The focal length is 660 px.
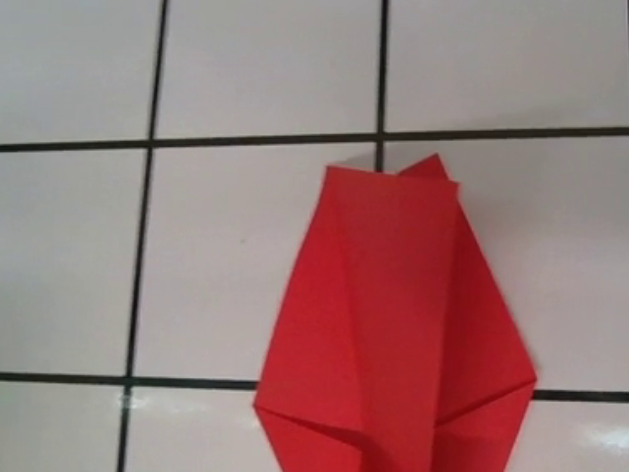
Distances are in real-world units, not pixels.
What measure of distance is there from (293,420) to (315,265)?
0.060m

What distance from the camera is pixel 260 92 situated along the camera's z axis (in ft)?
0.936

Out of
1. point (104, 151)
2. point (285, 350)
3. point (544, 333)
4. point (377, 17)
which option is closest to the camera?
point (544, 333)

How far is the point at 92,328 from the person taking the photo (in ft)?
0.928

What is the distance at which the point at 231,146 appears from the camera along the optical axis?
284 mm

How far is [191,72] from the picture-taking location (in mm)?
296

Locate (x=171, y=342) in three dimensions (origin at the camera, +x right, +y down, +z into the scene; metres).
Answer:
(-0.057, 0.043, 0.272)

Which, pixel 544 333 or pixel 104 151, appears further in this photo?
pixel 104 151

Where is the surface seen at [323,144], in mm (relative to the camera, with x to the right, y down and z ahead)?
(4, -37, 273)

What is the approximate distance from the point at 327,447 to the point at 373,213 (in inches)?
3.51

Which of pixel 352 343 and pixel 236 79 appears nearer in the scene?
pixel 352 343

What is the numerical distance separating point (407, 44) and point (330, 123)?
0.148 feet

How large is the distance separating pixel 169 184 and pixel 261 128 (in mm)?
45

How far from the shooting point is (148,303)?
279mm

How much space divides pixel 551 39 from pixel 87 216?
20.5 cm

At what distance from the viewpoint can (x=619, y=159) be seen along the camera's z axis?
23.9cm

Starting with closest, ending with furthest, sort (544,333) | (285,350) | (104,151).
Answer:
(544,333)
(285,350)
(104,151)

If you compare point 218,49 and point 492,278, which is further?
point 218,49

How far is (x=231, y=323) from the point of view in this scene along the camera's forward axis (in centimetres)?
26.7

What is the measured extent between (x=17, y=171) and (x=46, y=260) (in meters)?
0.044

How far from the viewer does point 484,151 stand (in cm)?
25.4

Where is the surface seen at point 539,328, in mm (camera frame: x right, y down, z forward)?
(83, 34, 234)

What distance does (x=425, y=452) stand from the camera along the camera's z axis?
0.219m
